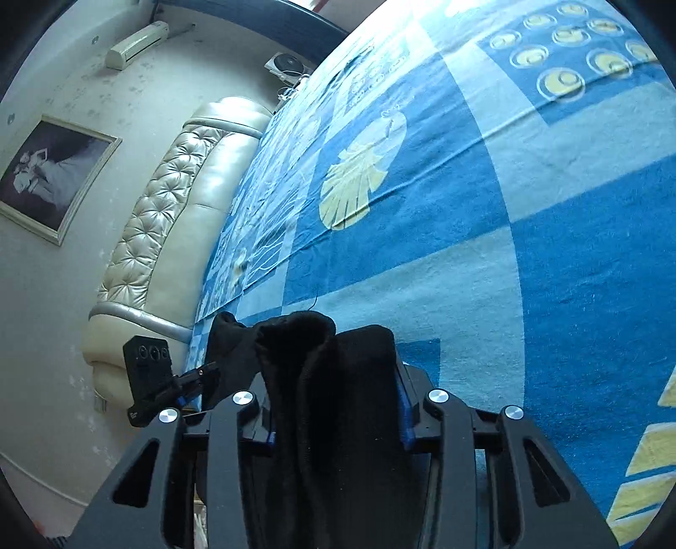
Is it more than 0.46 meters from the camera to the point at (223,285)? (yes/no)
Yes.

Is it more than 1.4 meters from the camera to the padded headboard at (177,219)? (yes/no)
No.

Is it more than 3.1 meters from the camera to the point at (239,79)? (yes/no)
No.

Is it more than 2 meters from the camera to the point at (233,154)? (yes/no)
No.

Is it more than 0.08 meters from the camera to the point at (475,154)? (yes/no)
Yes.

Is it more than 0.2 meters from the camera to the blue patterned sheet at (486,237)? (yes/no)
No.

